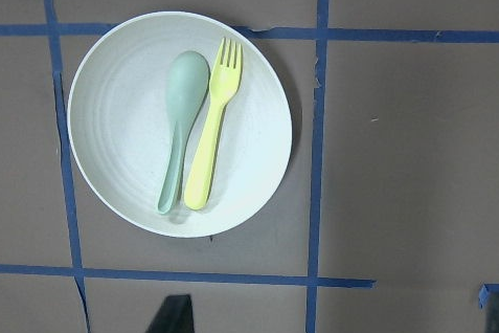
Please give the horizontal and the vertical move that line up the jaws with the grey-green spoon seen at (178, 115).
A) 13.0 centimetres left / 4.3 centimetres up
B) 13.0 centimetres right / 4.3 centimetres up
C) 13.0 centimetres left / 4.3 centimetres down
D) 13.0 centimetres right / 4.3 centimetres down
A
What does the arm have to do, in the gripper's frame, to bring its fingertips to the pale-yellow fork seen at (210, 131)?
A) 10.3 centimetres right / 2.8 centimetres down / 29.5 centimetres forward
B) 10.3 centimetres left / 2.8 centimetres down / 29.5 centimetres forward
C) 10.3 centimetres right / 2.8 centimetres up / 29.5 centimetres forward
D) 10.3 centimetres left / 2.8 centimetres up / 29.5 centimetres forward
D
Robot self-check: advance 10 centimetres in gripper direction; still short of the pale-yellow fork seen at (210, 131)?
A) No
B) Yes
B
